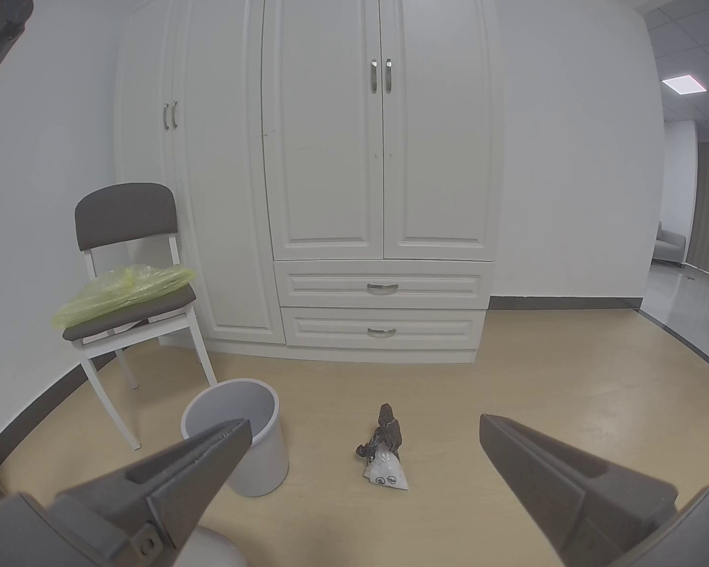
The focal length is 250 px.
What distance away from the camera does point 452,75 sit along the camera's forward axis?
2.065ft

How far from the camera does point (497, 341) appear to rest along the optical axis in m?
1.115

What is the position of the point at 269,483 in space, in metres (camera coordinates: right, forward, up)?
(-0.209, 0.479, -0.476)

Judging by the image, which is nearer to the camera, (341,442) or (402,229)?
(341,442)

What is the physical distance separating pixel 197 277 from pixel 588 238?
2185 mm

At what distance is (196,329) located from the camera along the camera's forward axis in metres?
0.655

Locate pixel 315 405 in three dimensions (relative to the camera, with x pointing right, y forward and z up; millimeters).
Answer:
(-135, 800, -418)

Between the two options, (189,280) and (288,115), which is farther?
(288,115)

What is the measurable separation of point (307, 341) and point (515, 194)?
4.400ft

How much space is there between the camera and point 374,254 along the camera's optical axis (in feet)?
2.808

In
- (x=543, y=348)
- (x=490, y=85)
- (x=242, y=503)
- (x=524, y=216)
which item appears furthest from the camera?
(x=524, y=216)

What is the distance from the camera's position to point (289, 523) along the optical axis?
420 mm

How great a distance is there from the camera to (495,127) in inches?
26.30

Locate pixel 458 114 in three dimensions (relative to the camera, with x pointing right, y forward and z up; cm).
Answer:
(32.4, 67.2, 53.5)

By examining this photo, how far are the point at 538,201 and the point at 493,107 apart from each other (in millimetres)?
833

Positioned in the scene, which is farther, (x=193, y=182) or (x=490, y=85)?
(x=193, y=182)

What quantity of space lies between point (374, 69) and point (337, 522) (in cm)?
123.6

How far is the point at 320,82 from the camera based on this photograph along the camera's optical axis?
681mm

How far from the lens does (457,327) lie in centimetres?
91.1

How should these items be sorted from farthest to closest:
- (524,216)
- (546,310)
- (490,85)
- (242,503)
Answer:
1. (546,310)
2. (524,216)
3. (490,85)
4. (242,503)

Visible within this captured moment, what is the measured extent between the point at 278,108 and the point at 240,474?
1.030 metres

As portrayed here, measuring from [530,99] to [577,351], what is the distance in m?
1.370

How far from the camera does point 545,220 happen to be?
4.049ft
